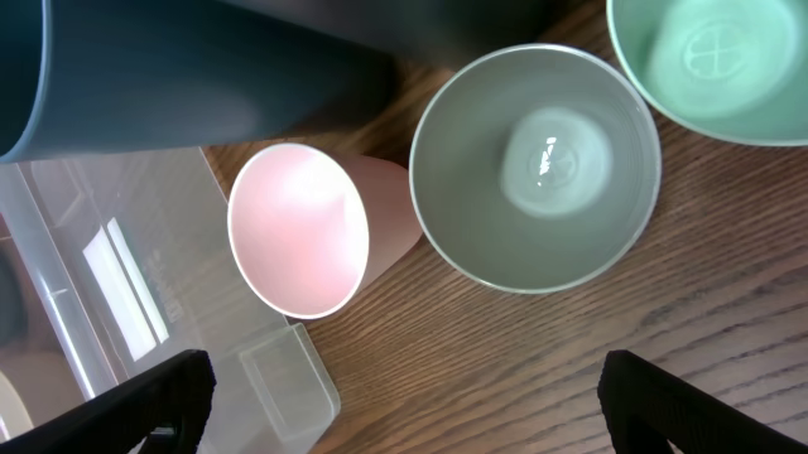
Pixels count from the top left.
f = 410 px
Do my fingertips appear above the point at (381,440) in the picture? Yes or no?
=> yes
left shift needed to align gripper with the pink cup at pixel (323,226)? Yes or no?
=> yes
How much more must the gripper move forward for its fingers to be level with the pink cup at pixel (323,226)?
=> 0.130 meters
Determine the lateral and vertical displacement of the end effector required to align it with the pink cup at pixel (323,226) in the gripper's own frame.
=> left: 0.042 meters; down: 0.022 meters
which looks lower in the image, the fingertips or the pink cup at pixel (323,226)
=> the fingertips
